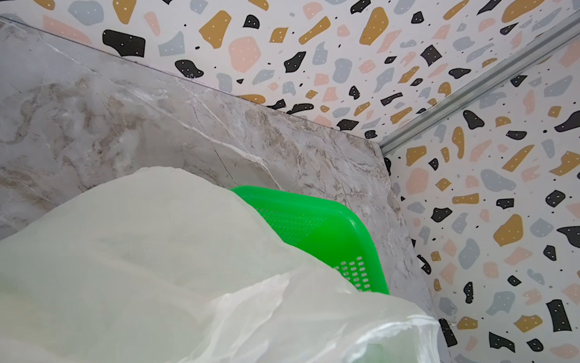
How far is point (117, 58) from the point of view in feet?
1.340

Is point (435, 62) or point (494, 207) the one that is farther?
point (494, 207)

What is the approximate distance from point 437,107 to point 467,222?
0.827 feet

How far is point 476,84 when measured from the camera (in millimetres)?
765

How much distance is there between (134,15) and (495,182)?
2.416 feet

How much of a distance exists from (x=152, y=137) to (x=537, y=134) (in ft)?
2.362

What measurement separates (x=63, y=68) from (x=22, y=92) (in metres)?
0.059

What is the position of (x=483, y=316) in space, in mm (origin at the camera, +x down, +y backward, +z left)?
(274, -717, -406)

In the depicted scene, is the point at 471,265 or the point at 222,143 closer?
the point at 222,143

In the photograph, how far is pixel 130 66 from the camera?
0.416 metres

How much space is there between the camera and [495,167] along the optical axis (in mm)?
744

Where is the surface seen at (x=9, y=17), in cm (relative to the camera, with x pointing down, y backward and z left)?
(-18.4, -34.5, 33.5)

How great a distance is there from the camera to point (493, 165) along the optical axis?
74.7 centimetres

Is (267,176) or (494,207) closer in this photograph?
(267,176)

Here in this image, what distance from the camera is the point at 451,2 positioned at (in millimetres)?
562

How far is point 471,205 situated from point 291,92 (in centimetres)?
46.5

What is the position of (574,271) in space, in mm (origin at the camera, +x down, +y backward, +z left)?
(158, -646, -505)

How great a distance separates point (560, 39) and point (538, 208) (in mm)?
285

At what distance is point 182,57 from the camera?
47.7 cm

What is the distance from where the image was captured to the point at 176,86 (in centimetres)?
45.9

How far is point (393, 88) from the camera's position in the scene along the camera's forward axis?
709 mm

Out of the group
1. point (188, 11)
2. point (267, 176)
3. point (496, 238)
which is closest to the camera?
point (188, 11)

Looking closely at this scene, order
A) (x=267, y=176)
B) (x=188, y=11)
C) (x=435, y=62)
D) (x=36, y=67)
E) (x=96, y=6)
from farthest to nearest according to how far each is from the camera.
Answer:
(x=435, y=62), (x=267, y=176), (x=188, y=11), (x=96, y=6), (x=36, y=67)
